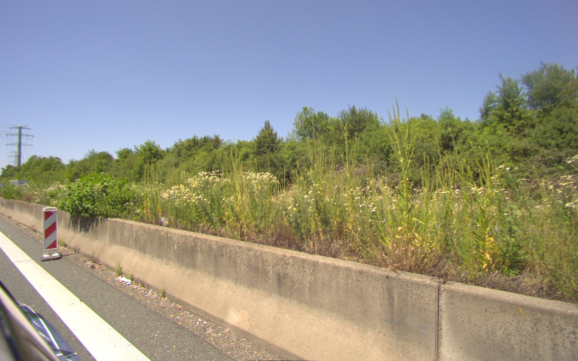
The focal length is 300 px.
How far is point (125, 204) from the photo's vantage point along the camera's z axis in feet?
21.2

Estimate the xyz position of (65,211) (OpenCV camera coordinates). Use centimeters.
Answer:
(-563, 80, 773)

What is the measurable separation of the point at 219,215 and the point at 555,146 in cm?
2442

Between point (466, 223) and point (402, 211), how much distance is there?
65 cm

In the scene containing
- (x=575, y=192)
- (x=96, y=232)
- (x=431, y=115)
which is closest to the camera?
(x=575, y=192)

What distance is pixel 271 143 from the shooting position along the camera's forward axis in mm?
39725

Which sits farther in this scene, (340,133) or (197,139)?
(197,139)

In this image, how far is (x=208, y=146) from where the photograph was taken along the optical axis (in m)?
46.4

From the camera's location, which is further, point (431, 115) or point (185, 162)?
point (185, 162)

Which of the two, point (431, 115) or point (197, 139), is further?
point (197, 139)

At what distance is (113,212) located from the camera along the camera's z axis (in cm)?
591

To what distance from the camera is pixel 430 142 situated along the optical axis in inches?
971

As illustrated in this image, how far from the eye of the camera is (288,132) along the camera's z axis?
51.4 metres

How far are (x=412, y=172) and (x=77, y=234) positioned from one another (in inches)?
296

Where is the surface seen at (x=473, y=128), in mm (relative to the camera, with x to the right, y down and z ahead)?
(14903, -3950, 23661)

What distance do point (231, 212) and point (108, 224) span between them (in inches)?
114

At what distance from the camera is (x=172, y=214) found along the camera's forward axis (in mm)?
5513

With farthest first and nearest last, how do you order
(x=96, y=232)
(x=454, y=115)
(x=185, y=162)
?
(x=185, y=162) > (x=454, y=115) > (x=96, y=232)

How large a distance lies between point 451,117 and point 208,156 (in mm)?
33698

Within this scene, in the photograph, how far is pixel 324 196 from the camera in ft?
12.0

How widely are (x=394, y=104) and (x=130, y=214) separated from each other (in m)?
5.74

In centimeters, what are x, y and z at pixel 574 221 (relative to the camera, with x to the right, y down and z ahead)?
(219, 31, 227)

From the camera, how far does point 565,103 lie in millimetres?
22966
